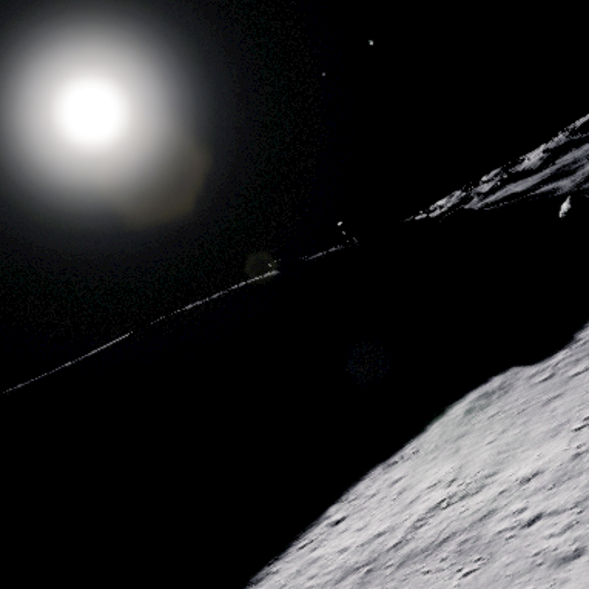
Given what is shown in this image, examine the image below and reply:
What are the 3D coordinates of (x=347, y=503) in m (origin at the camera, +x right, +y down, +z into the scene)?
(3.05, 11.93, 27.54)

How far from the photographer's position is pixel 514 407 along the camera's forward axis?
26.7 m

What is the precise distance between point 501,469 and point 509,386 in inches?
420

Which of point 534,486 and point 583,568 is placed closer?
point 583,568

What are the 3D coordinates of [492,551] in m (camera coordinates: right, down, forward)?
(6.53, 8.48, 15.78)

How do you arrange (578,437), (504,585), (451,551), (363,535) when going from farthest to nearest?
1. (363,535)
2. (578,437)
3. (451,551)
4. (504,585)

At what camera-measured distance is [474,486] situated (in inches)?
819

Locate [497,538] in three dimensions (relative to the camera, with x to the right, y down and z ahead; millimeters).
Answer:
(6903, 8346, 16318)

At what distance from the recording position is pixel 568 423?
21649 mm

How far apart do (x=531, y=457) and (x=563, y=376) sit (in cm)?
877

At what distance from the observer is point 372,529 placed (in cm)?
2288

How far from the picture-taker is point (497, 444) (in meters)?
23.5

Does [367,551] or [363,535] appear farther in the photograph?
[363,535]

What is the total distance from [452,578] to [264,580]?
41.4ft

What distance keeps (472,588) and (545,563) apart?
2300mm

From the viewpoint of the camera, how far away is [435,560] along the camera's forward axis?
17.2m

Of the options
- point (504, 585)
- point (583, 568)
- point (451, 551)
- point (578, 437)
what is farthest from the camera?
point (578, 437)

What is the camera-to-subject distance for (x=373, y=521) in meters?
23.6

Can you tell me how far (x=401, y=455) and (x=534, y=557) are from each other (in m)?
15.2

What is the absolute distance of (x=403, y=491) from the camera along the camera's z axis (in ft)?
81.4

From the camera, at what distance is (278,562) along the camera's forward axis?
84.8 ft

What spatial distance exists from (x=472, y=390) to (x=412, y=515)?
1391 centimetres
